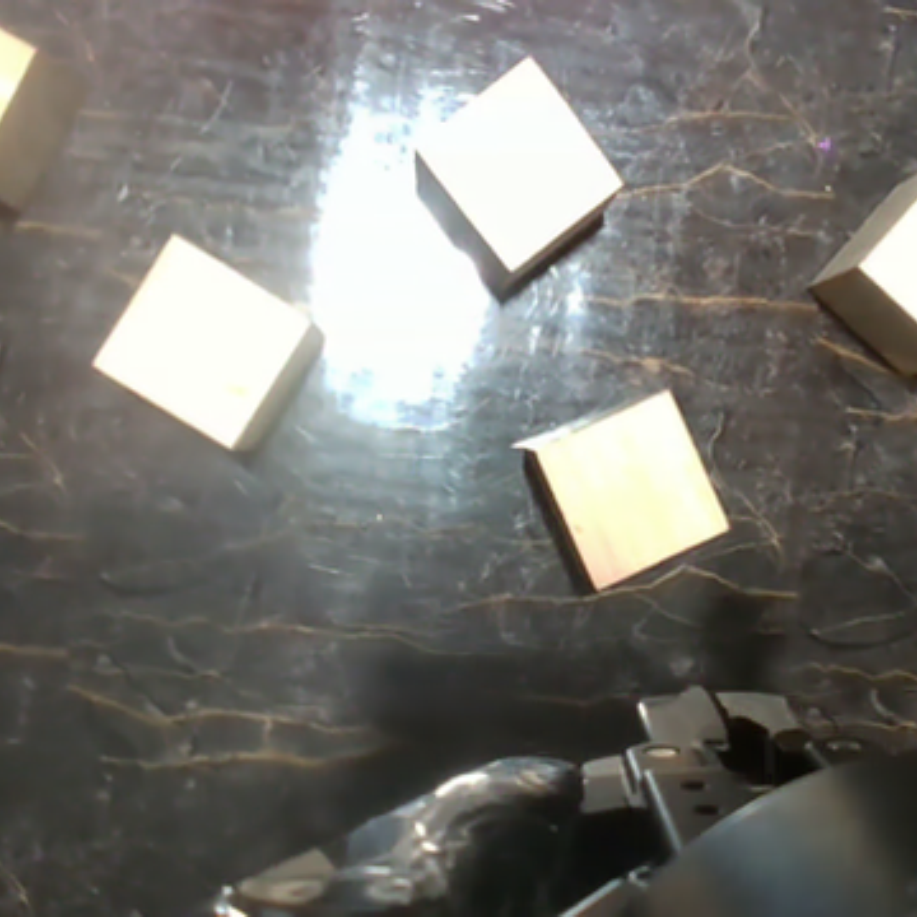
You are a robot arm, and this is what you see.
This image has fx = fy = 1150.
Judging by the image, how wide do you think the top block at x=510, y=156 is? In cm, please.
4.7 centimetres
